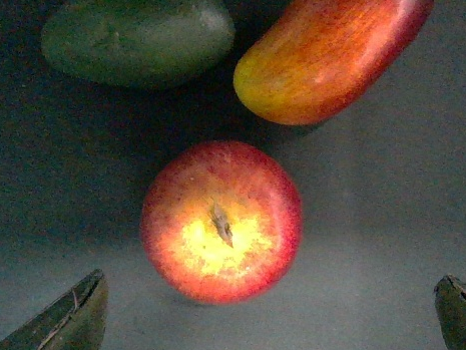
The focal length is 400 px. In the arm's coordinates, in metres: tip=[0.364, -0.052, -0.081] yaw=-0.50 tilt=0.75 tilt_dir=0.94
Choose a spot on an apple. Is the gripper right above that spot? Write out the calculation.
Apple: pixel (221, 223)
Where the gripper would land: (236, 285)
Gap right in the image ≈ -0.007 m
Gap up in the image ≈ 0.026 m
Image right, in the arm's axes = (cos(yaw), sin(yaw)) = (cos(-0.50), sin(-0.50)) = (0.878, -0.479)
Image up, in the arm's axes = (-sin(yaw), cos(yaw)) = (0.479, 0.878)
Move = gap right * image right + gap up * image up = -0.007 * (0.878, -0.479) + 0.026 * (0.479, 0.878) = (0.006, 0.026) m
Target = tip + move = (0.364, -0.052) + (0.006, 0.026) = (0.370, -0.026) m
Length of the move = sqrt(0.006^2 + 0.026^2) = 0.027 m
Lined up (within 0.02 m)? 0.027 >= 0.02, so no
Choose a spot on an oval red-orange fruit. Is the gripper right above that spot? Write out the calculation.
Oval red-orange fruit: pixel (334, 36)
Where the gripper would land: (236, 285)
Gap right in the image ≈ 0.046 m
Gap up in the image ≈ 0.120 m
Image right, in the arm's axes = (cos(yaw), sin(yaw)) = (cos(-0.50), sin(-0.50)) = (0.878, -0.479)
Image up, in the arm's axes = (-sin(yaw), cos(yaw)) = (0.479, 0.878)
Move = gap right * image right + gap up * image up = 0.046 * (0.878, -0.479) + 0.120 * (0.479, 0.878) = (0.098, 0.083) m
Target = tip + move = (0.364, -0.052) + (0.098, 0.083) = (0.462, 0.031) m
Length of the move = sqrt(0.098^2 + 0.083^2) = 0.128 m
Lined up (within 0.02 m)? 0.128 >= 0.02, so no
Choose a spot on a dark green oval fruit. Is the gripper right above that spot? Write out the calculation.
Dark green oval fruit: pixel (137, 30)
Where the gripper would land: (236, 285)
Gap right in the image ≈ -0.049 m
Gap up in the image ≈ 0.119 m
Image right, in the arm's axes = (cos(yaw), sin(yaw)) = (cos(-0.50), sin(-0.50)) = (0.878, -0.479)
Image up, in the arm's axes = (-sin(yaw), cos(yaw)) = (0.479, 0.878)
Move = gap right * image right + gap up * image up = -0.049 * (0.878, -0.479) + 0.119 * (0.479, 0.878) = (0.014, 0.128) m
Target = tip + move = (0.364, -0.052) + (0.014, 0.128) = (0.378, 0.076) m
Length of the move = sqrt(0.014^2 + 0.128^2) = 0.129 m
Lined up (within 0.02 m)? 0.129 >= 0.02, so no
